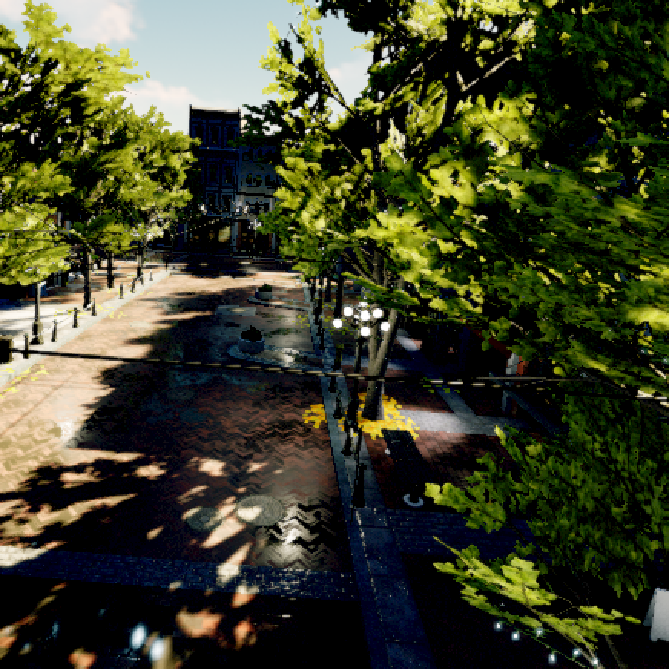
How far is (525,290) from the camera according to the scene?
347 cm

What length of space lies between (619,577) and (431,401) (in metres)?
12.5

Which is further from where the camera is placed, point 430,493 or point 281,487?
point 281,487

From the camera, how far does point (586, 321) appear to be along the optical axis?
3.42 m

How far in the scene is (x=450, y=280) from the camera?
362 centimetres

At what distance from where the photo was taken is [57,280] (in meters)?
26.9

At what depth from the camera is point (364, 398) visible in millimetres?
16202

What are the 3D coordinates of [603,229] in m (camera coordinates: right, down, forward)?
(1.30, -0.53, 2.52)

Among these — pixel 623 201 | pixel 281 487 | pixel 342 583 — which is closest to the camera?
pixel 623 201

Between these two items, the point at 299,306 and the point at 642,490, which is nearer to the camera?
the point at 642,490

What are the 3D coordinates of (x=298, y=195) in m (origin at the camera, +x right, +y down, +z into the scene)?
(-1.09, -4.11, 14.01)

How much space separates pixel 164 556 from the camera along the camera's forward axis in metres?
8.74

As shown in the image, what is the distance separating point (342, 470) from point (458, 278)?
29.6 feet

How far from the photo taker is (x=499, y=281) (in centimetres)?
353

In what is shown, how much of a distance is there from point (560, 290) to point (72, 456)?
11.3 meters

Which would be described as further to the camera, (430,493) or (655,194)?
(430,493)

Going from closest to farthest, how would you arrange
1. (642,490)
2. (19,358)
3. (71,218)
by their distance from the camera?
(642,490) → (19,358) → (71,218)

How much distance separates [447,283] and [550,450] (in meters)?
2.99

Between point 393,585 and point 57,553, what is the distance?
570cm

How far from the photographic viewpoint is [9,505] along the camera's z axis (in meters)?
9.31

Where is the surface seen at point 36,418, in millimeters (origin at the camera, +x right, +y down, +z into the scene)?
(-7985, 2213, 12591)

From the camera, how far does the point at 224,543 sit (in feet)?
30.4

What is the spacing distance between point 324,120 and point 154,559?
1236 cm
